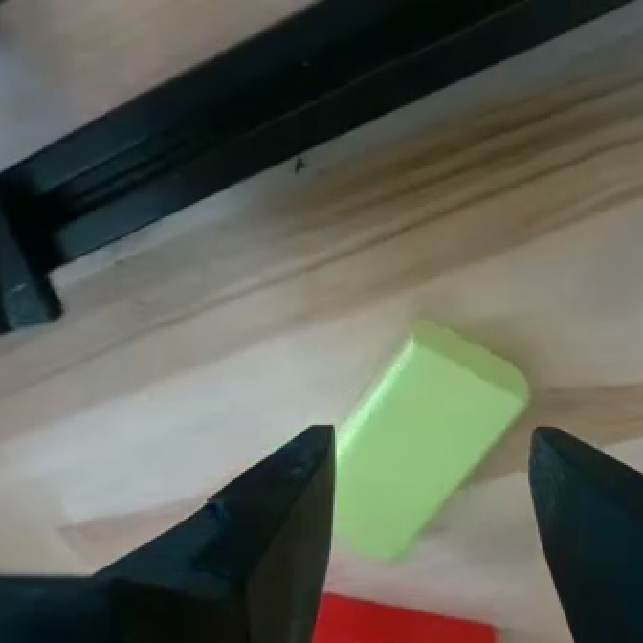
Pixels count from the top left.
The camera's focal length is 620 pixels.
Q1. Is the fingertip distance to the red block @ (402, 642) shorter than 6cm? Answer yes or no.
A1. no

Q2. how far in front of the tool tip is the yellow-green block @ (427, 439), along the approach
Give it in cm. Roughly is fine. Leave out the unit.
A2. 3

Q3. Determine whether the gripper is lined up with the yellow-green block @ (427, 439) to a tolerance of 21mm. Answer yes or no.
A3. yes

